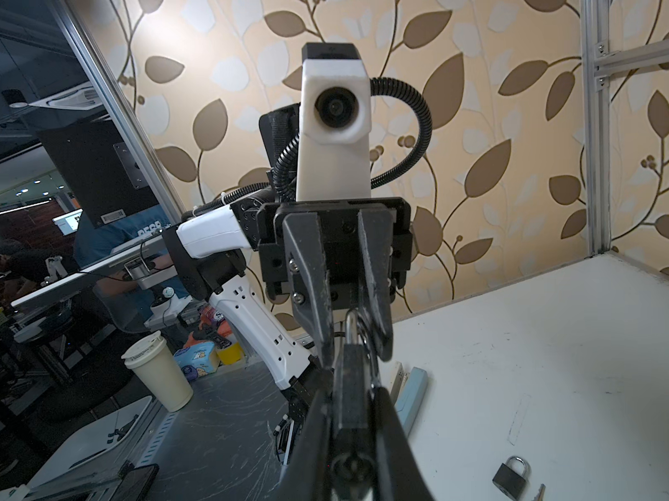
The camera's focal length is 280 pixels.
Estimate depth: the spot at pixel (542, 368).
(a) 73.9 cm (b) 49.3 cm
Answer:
b
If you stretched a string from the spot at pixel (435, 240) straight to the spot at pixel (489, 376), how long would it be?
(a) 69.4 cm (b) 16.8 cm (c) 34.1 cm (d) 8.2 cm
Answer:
c
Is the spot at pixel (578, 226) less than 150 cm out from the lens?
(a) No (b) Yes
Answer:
b
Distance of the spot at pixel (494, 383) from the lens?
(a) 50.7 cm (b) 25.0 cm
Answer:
a
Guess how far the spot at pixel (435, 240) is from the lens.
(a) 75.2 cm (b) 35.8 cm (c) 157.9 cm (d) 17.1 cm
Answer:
a
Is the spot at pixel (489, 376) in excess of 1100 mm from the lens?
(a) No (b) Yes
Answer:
a
